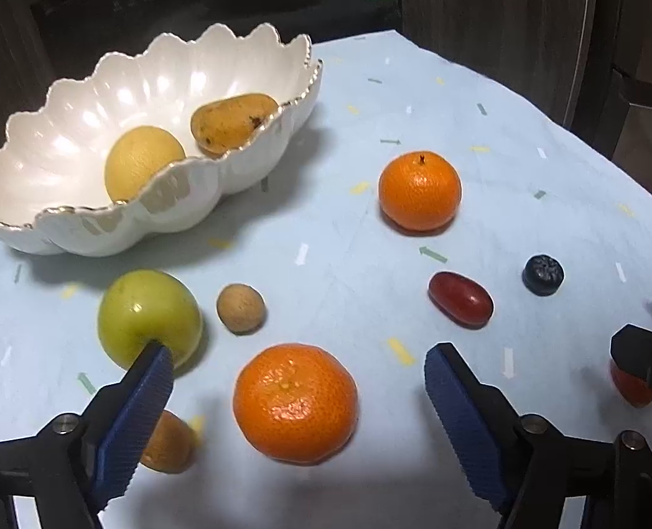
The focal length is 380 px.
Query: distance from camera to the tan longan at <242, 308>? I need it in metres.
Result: 0.168 m
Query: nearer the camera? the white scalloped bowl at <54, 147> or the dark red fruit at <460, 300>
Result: the dark red fruit
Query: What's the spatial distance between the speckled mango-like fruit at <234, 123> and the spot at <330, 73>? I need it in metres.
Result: 0.176 m
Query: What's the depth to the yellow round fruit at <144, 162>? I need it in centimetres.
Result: 19.5 cm
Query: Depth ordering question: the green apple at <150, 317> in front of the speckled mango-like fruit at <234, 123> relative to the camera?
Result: yep
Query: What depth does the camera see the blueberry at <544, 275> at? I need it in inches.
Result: 6.6 in
